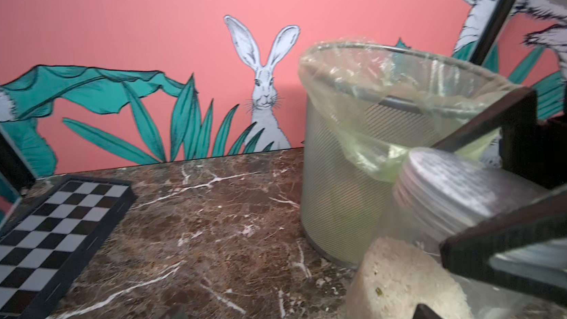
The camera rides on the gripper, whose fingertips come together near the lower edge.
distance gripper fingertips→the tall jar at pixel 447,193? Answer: 8.0 cm
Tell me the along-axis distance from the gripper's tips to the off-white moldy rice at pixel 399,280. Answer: 4.2 cm
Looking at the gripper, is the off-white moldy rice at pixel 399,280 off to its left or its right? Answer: right
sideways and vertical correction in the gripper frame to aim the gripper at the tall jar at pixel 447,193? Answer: 6.4 cm to the right / 4.1 cm up
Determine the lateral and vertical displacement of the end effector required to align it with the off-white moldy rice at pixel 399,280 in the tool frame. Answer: 6.4 cm to the right / 2.6 cm down
